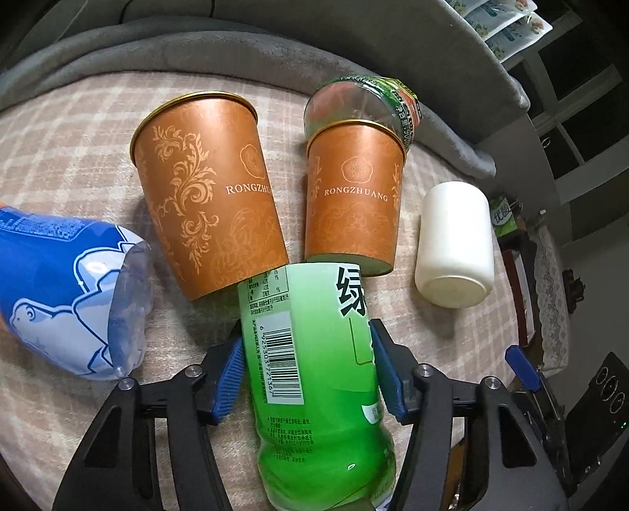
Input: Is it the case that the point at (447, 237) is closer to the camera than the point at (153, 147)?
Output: no
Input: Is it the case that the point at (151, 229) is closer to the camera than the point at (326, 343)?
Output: no
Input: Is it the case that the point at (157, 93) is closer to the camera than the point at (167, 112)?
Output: no
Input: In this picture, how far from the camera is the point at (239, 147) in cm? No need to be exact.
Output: 9 cm
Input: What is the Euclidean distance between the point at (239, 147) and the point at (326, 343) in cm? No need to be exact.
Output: 8 cm
